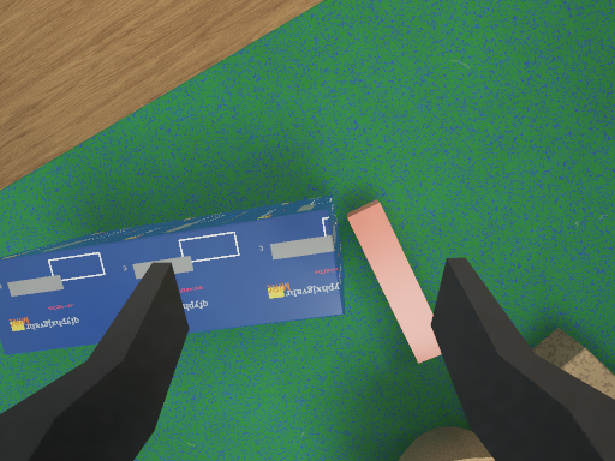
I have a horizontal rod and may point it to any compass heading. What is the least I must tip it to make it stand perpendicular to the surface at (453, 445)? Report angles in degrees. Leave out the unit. 25
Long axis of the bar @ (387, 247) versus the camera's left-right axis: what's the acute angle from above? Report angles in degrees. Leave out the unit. 63
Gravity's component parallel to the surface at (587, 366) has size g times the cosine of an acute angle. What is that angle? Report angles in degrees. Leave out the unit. 90
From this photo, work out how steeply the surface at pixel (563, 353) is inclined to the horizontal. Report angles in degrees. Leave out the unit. 90
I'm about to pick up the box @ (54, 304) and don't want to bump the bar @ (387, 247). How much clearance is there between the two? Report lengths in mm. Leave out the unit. 8
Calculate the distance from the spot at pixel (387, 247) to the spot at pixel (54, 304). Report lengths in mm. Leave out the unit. 200
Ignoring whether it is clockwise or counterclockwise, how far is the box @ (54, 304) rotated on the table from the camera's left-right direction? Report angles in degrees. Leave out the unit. 9
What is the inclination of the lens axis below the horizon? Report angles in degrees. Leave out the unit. 79
